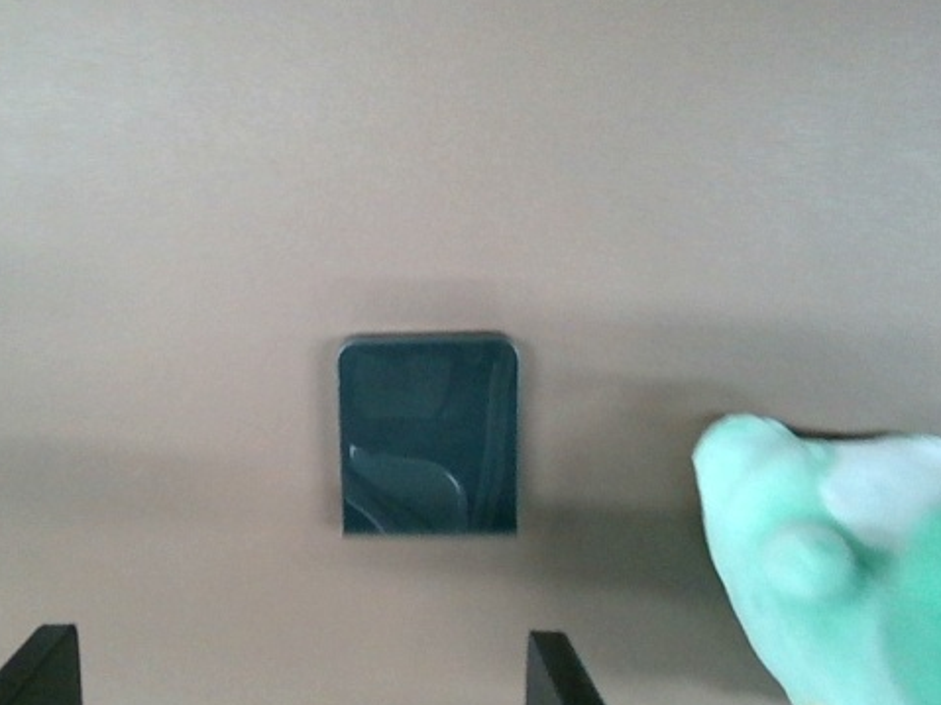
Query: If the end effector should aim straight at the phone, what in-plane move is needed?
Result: 4.0 cm right; 1.6 cm up
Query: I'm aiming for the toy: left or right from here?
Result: right
